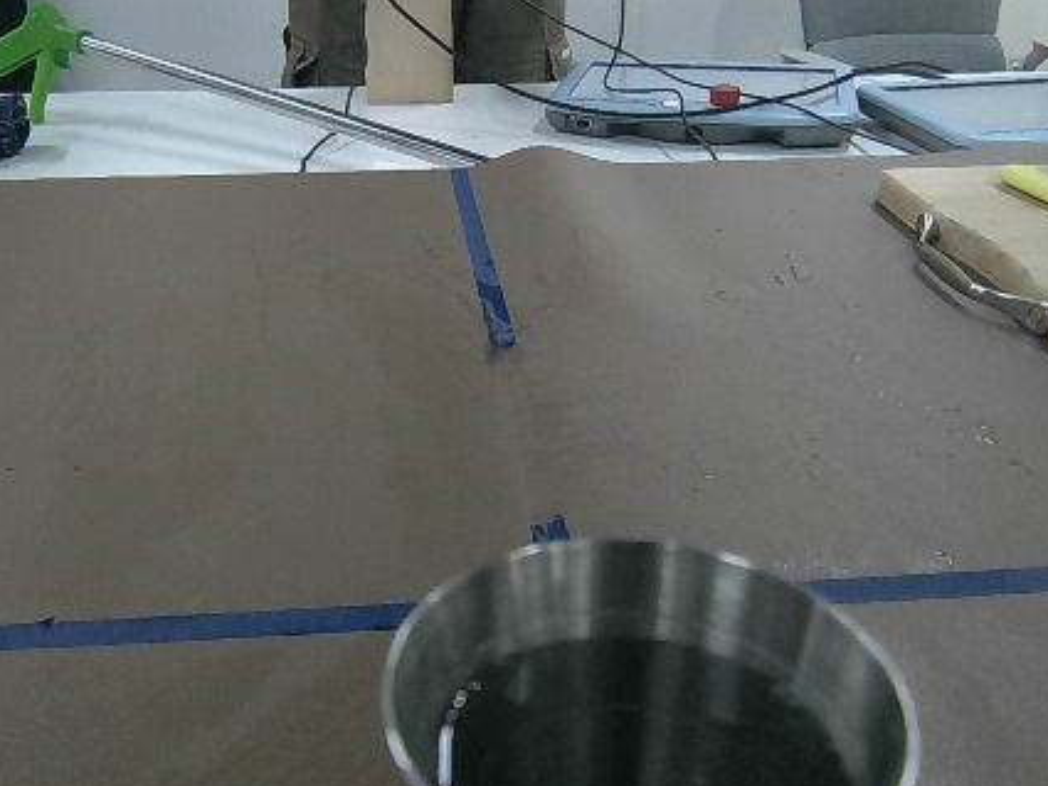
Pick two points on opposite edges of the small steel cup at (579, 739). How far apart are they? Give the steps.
Actual span ≈ 6.7 cm
Edge pixels: (388, 739), (918, 739)
Span in the image = 918 − 388 = 530 px
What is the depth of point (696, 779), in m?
0.167
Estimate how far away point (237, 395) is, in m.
0.410
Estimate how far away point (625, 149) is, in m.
1.076
